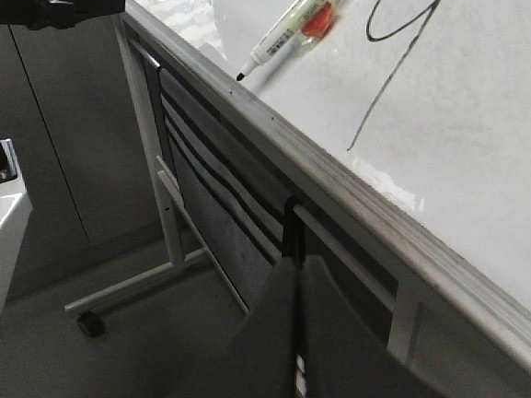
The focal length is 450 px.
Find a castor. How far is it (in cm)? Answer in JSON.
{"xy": [89, 325], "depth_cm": 121.1}
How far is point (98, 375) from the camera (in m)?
1.132
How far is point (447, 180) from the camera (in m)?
0.239
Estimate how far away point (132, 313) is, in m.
1.261
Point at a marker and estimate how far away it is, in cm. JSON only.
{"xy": [303, 17], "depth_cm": 32.8}
